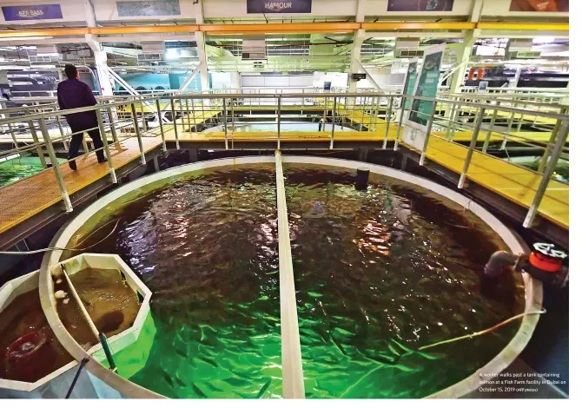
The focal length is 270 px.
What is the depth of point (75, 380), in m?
1.353
